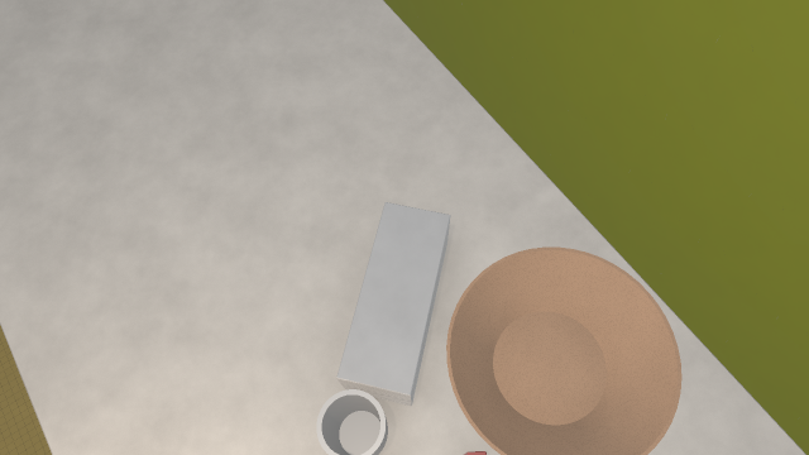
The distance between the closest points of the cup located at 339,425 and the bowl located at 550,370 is 7.1 cm.
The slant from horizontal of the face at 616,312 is 50°.
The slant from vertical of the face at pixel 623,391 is 40°.
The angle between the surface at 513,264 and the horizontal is 53°.
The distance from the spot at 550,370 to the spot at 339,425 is 23.8 cm.
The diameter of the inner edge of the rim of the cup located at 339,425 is 5.4 cm.
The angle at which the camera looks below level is 66°.
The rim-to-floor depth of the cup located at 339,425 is 9.5 cm.
